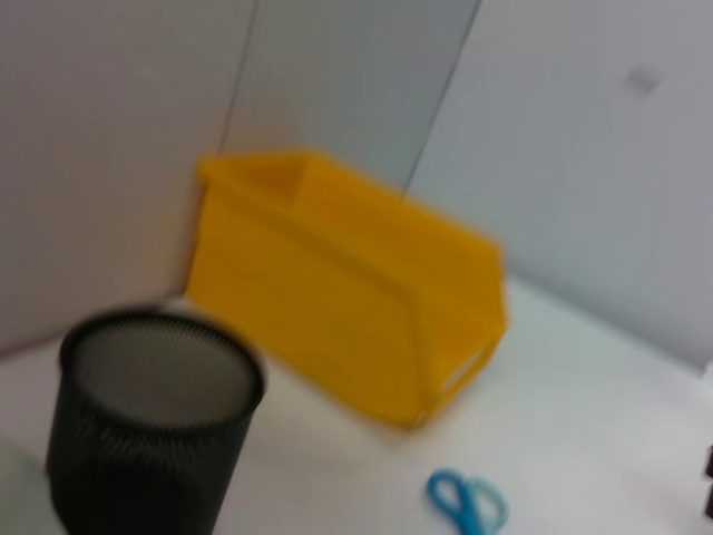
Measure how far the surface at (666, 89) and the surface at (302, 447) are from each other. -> Roughly 557 millimetres.
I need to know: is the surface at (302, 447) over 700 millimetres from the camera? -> no
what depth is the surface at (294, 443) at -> That's 395 millimetres.
